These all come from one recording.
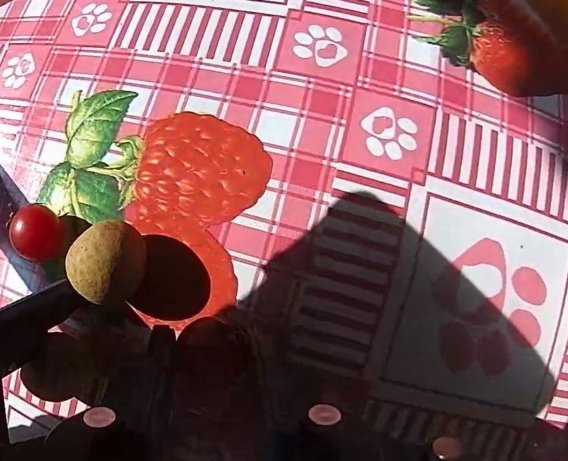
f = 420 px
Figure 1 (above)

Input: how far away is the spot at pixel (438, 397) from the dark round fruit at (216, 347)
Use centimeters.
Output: 7.6
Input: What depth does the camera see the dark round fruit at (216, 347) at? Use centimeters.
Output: 12.8
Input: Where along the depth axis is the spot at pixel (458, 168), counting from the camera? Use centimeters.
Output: 13.2
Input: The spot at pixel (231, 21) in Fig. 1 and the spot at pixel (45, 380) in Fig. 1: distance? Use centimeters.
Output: 14.4
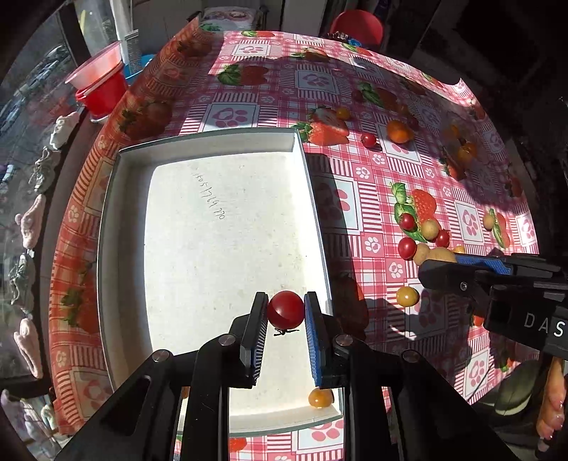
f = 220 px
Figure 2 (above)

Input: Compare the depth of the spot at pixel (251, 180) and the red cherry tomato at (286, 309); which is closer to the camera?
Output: red cherry tomato at (286, 309)
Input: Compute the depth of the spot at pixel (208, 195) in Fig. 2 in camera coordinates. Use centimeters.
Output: 21.4
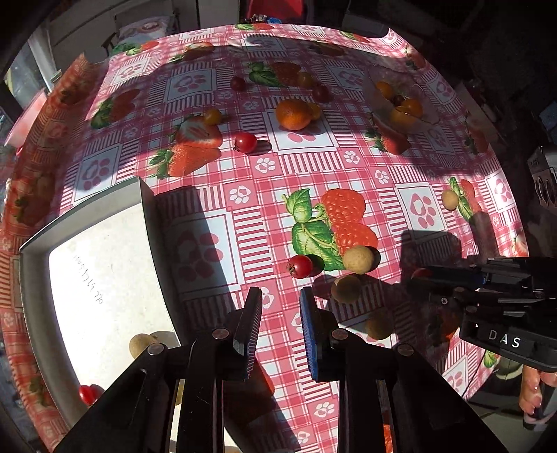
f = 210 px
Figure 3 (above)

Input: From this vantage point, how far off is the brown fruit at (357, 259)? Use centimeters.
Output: 16.7
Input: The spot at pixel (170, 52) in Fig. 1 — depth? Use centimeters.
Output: 14.2
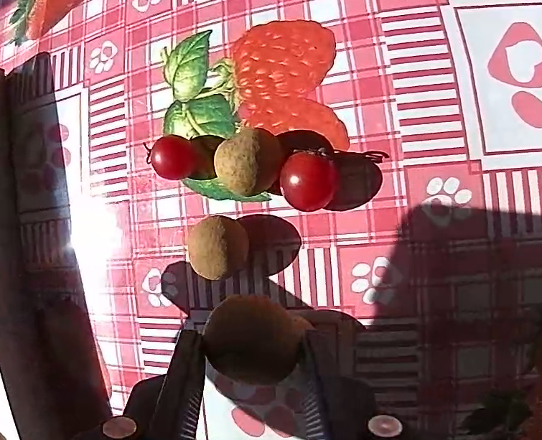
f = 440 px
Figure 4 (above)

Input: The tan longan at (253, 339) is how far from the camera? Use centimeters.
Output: 11.3
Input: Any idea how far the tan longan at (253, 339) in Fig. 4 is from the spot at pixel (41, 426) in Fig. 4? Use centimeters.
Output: 17.7
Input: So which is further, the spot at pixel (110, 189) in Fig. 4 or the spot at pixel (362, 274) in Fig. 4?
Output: spot at pixel (110, 189) in Fig. 4
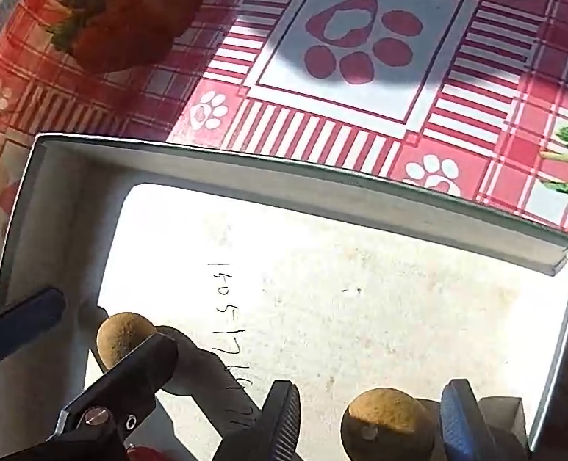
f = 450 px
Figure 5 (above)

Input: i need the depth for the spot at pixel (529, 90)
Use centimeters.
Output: 13.2
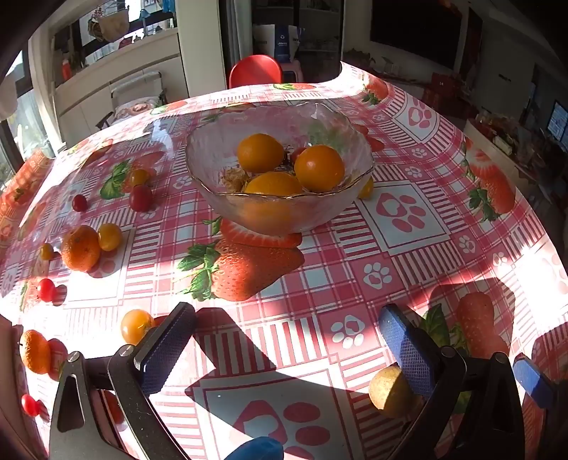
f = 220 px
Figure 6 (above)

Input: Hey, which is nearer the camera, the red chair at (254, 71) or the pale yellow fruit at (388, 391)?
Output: pale yellow fruit
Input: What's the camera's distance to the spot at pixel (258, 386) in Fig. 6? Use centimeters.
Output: 9.0
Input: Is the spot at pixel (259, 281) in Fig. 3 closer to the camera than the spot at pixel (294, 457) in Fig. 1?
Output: Nope
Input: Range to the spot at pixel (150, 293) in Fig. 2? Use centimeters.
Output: 17.8
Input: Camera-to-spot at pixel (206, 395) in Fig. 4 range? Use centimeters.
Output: 18.9
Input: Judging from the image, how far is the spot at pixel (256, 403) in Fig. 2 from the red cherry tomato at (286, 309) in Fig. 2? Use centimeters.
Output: 13.5
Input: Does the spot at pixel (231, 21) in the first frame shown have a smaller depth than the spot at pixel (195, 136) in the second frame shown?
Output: Yep
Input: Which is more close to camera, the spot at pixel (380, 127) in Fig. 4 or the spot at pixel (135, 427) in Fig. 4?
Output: spot at pixel (135, 427) in Fig. 4
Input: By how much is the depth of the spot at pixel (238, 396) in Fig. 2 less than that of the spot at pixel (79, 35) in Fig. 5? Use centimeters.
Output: 4.0
